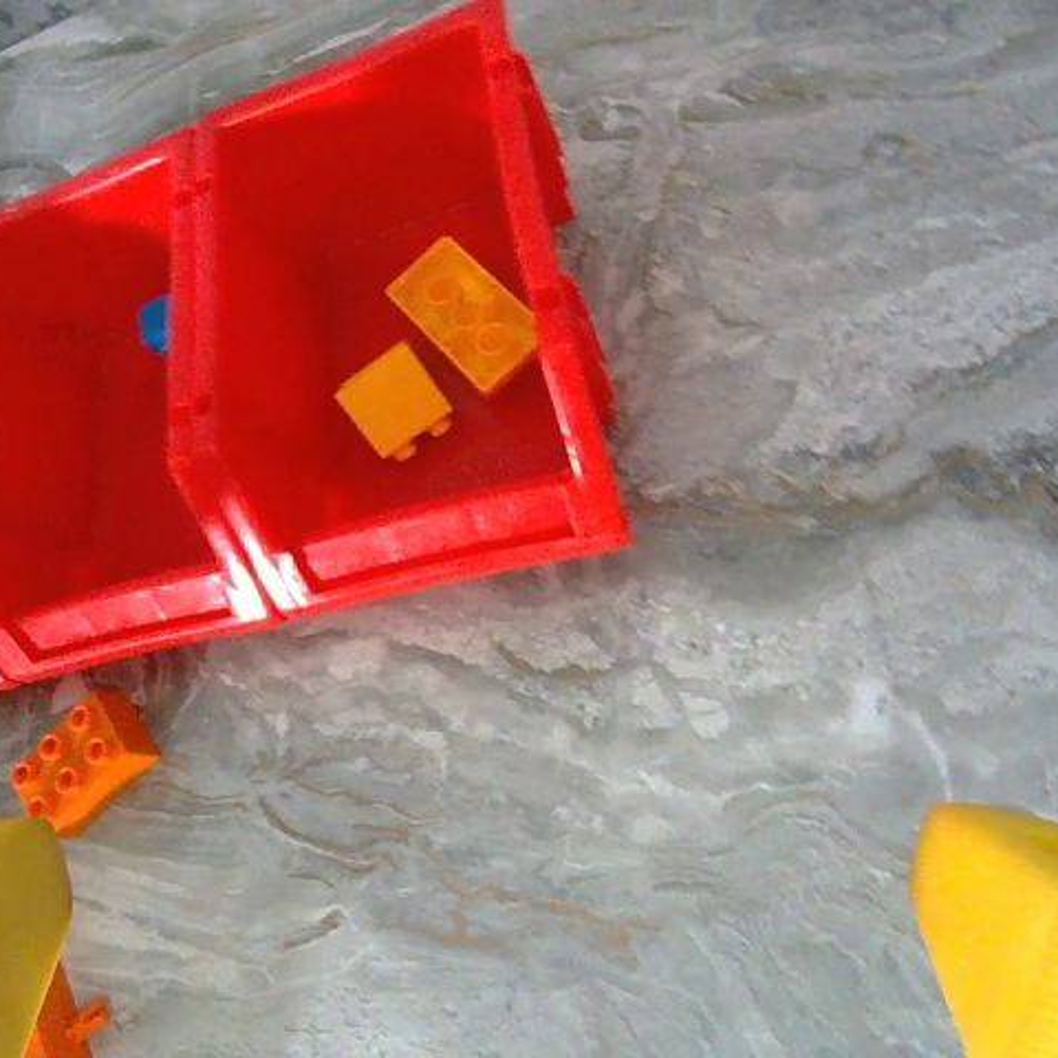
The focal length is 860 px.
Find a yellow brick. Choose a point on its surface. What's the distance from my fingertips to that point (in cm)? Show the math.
Where the fingertips would meet: at (491, 856), depth ≈ 9.3 cm
Yellow brick: at (446, 292), depth ≈ 31.4 cm
Ahead = object depth − fingertip depth = 31.4 − 9.3 = 22.1 cm
Right of the fingertips ≈ -1.4 cm
Down from the fingertips ≈ -12.2 cm
Distance = √(ahead² + right² + down²) = √(22.1² + (-1.4)² + (-12.2)²) = 25.3 cm
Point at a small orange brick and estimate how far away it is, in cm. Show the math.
Location: (98, 750)
Edges: (53, 730), (116, 795)
Span in the image = √((116 − 53)² + (795 − 730)²) = 91 px
True span ≈ 3.5 cm
Depth = focal length × true span ÷ span in the image = 860 × 3.5 ÷ 91 = 33.1 cm
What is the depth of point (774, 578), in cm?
27.0
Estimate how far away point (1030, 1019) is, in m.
0.08
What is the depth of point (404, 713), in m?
0.30
